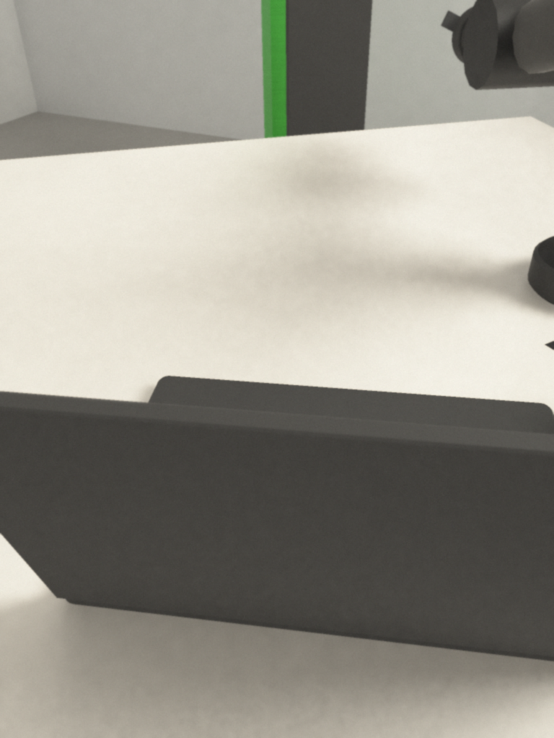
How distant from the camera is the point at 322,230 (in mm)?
792

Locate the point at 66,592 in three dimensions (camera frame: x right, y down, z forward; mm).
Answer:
(-117, 124, 361)

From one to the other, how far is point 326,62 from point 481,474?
182.8 centimetres

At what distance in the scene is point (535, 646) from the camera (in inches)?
13.00

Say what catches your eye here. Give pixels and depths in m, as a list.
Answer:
- laptop (292, 509): 0.248 m

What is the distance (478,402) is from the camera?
1.649ft

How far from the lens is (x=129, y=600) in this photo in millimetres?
359

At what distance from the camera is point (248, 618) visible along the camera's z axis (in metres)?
0.356

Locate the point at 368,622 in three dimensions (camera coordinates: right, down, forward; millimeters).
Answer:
(47, 130, 335)

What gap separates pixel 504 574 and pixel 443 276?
47.1cm

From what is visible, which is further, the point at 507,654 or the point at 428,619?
the point at 507,654

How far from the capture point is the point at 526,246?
750 millimetres

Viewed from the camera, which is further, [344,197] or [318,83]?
[318,83]

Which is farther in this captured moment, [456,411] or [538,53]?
[538,53]

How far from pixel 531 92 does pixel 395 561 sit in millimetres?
3041

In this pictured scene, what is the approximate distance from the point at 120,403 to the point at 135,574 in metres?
0.143

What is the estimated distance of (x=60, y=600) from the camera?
14.94 inches

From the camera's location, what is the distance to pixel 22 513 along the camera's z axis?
28.4 cm
